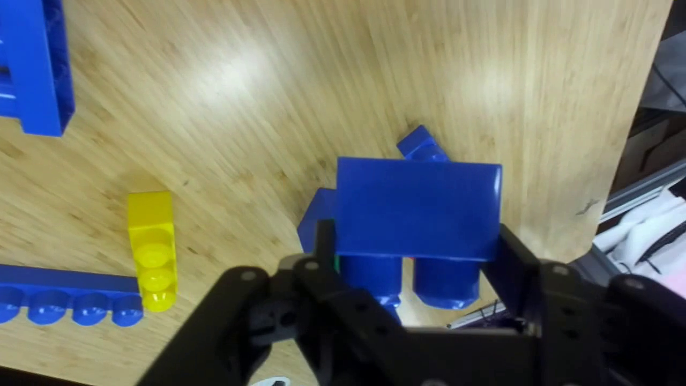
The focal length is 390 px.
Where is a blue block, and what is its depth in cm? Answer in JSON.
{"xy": [51, 291], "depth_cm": 33.6}
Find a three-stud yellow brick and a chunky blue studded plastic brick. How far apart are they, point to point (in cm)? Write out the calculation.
Three-stud yellow brick: at (151, 216), depth: about 30.6 cm
Chunky blue studded plastic brick: at (418, 207), depth: about 14.9 cm
Gap across the image: about 17.7 cm
Depth gap = 30.6 - 14.9 = 15.7 cm
Total distance = sqrt(gap across the image^2 + depth gap^2) = sqrt(17.7^2 + 15.7^2) = 23.7 cm
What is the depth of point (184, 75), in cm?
26.1
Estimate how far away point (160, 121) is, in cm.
28.0
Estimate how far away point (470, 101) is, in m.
0.370
